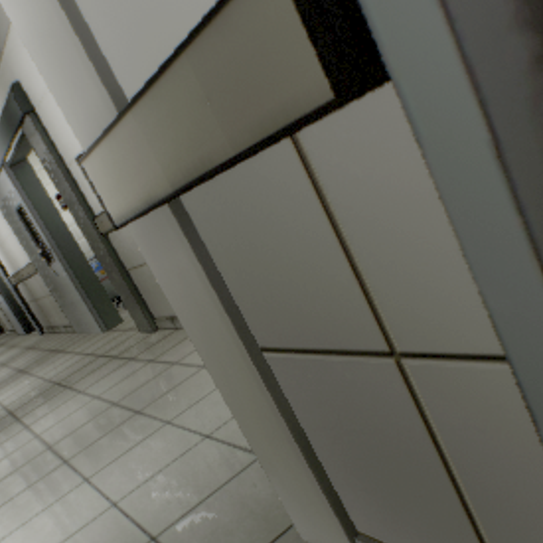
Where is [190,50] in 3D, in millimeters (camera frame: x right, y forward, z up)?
(-116, 916, 293)

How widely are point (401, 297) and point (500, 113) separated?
309mm

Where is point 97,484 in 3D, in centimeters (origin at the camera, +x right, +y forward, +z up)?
(-82, 278, -100)

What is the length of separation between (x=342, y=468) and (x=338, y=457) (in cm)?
3

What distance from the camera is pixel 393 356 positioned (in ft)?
3.23

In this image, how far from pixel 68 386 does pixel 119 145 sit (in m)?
4.57

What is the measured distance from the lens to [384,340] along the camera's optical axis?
0.98 m

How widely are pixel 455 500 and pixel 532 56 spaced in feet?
2.27

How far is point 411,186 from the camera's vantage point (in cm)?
79

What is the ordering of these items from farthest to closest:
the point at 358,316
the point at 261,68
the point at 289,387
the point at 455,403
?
1. the point at 289,387
2. the point at 358,316
3. the point at 455,403
4. the point at 261,68

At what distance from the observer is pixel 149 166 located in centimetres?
120

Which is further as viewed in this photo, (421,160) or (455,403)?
(455,403)

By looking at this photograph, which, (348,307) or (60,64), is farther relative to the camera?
(60,64)

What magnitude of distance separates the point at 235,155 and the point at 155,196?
0.34m

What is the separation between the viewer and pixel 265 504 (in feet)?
6.37

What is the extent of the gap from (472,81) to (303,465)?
98 cm

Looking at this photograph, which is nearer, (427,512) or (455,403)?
(455,403)

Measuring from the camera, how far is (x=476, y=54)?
0.65 metres

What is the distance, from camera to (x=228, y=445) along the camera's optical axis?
2.52 metres

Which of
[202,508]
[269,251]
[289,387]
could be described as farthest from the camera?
[202,508]

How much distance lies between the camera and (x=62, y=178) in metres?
5.51

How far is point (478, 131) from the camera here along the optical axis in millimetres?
657

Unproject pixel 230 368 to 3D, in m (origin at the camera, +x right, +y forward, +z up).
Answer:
(-0.10, 1.45, -0.23)
